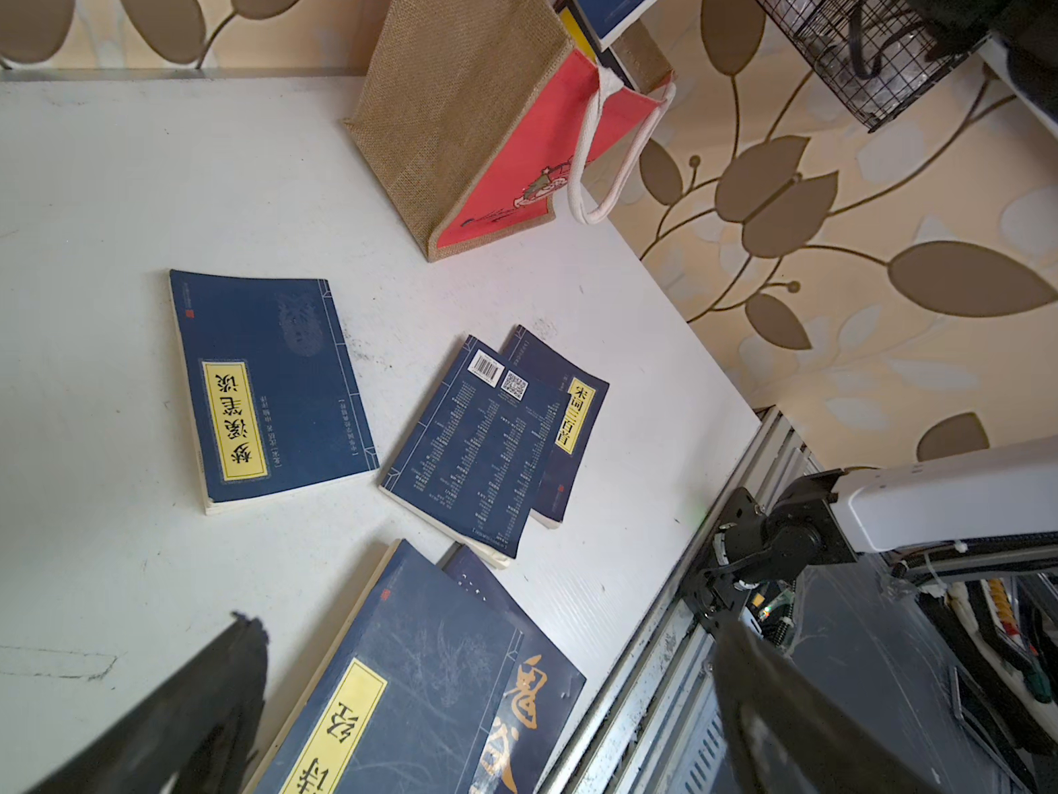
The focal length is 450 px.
A cursor meant for the dark book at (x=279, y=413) was placed on the leaf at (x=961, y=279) by mistake. Which direction, as seen in this photo, corrects it: right or left?
(A) right (B) left
(B)

Facing the camera, which way do I nudge the dark book so it gets nearer the leaf, my left or right?
(A) left (B) right
(A)

